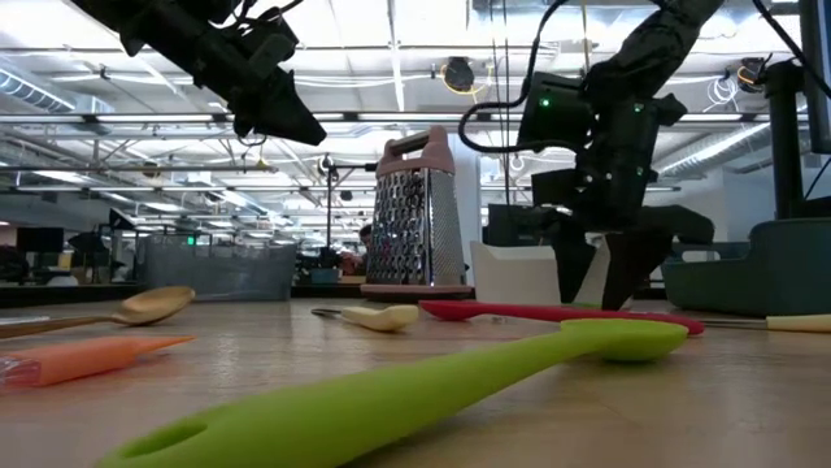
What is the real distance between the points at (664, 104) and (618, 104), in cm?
4.2
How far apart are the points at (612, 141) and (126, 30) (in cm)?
47.8
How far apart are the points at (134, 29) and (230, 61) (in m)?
0.090
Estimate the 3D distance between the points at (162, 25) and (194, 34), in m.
0.028
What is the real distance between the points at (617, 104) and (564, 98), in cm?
5.0
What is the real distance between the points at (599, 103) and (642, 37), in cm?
6.6
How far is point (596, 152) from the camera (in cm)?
40.9
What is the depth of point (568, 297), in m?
0.431
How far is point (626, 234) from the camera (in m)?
0.365
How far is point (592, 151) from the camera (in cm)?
41.8
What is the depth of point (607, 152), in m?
0.399
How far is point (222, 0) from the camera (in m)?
0.443
